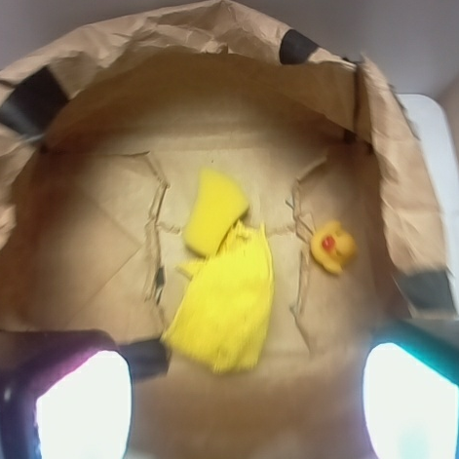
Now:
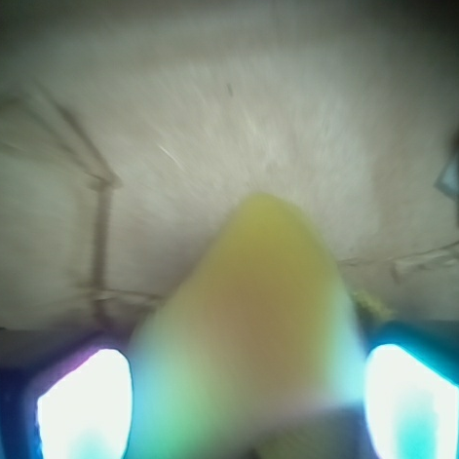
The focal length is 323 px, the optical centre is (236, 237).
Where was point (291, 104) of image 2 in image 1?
[232, 168]
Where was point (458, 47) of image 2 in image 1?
[300, 152]
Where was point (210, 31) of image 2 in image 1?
[208, 141]
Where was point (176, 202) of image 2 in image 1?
[188, 195]
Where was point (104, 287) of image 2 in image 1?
[158, 220]
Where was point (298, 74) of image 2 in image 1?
[236, 158]
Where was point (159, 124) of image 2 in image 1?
[186, 169]
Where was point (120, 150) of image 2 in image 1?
[172, 176]
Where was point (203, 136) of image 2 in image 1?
[200, 175]
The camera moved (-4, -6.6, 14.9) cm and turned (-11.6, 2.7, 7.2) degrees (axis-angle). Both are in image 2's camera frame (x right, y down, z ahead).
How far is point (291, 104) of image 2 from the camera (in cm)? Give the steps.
In image 1: (232, 168)
Lens distortion: small
With the camera's turn undone = (232, 168) rotated by (11.6, -2.7, -7.2) degrees = (202, 98)
Parallax in x = 202 − 291 = -89 px
Pixels from centre = 202 − 236 = -34 px
Depth = (focal length × move right − pixels from centre × move ahead) / parallax = (323 × (-4) − (-34) × 14.9) / (-89) = (-1292 − (-506.6)) / (-89) = -785.4 / (-89) = 8.8 cm
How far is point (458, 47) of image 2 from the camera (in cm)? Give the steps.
In image 1: (300, 152)
Lens distortion: too large to triangulate
Depth ≈ 8.9 cm
